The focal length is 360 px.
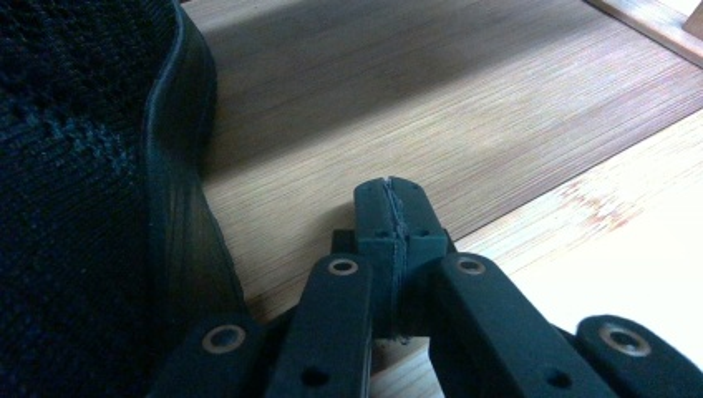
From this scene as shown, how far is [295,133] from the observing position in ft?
0.465

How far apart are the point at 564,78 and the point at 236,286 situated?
0.150 meters

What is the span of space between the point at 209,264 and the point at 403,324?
0.166ft

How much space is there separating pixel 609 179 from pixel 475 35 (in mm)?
88

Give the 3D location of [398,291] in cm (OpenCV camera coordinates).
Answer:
(1.0, 2.0, 7.8)

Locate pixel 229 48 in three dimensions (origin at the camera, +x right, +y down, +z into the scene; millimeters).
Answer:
(-59, -73, 173)

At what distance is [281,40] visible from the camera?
0.174m

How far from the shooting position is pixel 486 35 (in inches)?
6.52

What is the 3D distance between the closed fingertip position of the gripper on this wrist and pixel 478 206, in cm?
3.3

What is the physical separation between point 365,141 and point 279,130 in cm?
3.5

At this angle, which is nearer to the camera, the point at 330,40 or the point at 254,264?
the point at 254,264

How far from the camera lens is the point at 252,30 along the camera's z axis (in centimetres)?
17.9

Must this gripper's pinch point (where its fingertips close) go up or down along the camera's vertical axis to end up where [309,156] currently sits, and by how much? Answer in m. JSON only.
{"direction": "up", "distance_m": 0.023}

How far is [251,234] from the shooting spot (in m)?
0.119

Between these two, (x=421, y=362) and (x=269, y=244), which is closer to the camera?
(x=421, y=362)

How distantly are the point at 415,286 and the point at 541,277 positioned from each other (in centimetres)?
5.2

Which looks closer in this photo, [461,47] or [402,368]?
[402,368]

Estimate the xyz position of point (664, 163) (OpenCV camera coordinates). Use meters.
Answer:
(0.108, -0.013, 0.124)

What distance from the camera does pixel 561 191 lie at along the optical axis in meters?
0.121

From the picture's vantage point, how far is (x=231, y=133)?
0.144 metres

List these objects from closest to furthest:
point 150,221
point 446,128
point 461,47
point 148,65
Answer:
point 150,221 → point 148,65 → point 446,128 → point 461,47

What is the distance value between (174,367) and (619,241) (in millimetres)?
125

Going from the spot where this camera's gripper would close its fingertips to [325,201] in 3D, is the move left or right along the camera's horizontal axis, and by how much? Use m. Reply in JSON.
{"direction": "left", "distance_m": 0.019}

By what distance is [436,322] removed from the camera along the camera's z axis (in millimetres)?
73

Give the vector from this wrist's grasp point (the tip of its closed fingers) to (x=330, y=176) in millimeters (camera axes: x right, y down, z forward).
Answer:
(-17, -16, 16)

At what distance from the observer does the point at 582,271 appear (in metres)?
0.107

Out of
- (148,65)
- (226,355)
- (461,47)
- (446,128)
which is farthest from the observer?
(461,47)
